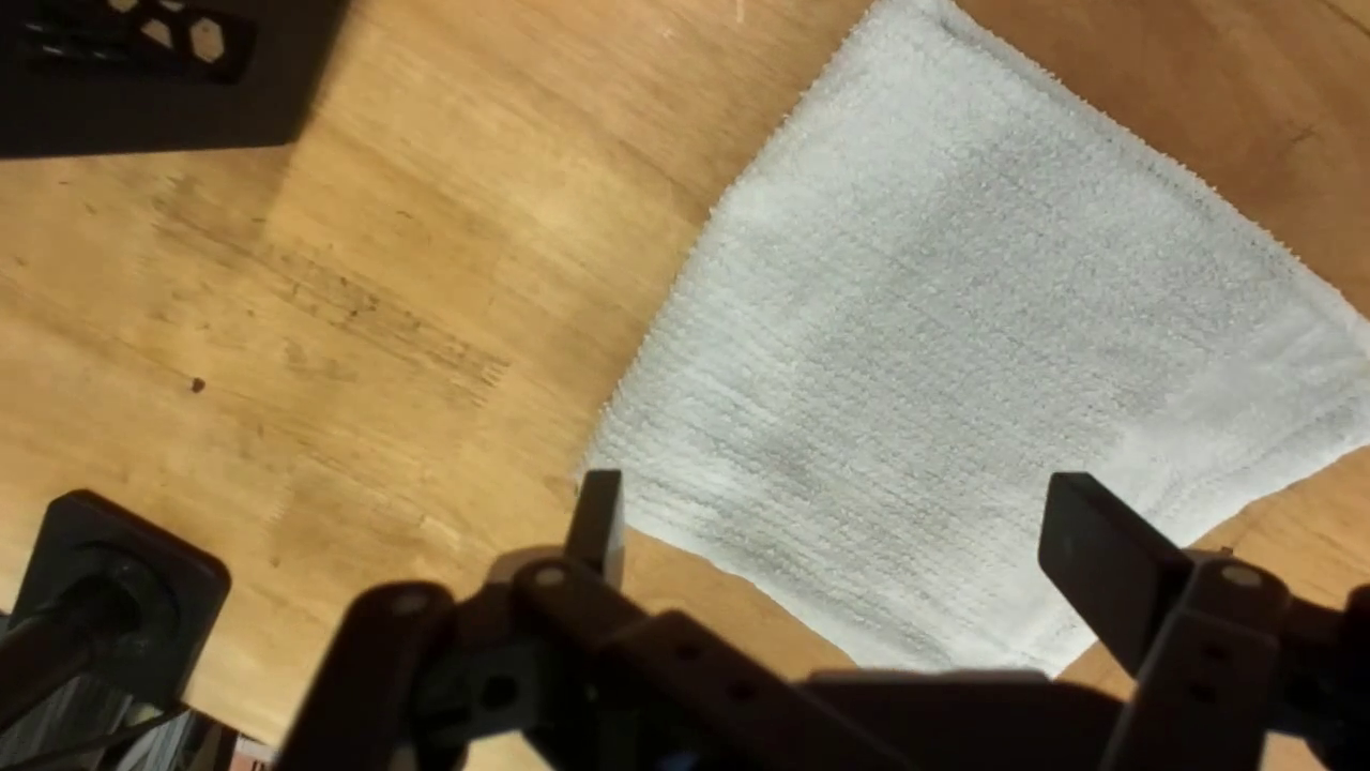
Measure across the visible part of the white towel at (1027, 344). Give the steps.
True size ≈ 20.6 cm
Opposite edges: (823, 634), (1162, 155)
Apparent size = √((1162 − 823)² + (634 − 155)²) = 587 px
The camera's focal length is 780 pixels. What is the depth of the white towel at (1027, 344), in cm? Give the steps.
Depth = focal length × true size ÷ apparent size = 780 × 20.6 ÷ 587 = 27.4 cm
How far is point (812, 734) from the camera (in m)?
0.075
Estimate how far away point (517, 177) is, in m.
0.270
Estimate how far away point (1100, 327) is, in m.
0.258
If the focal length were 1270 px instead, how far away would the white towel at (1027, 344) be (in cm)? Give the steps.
Depth = focal length × true size ÷ apparent size = 1270 × 20.6 ÷ 587 = 44.6 cm
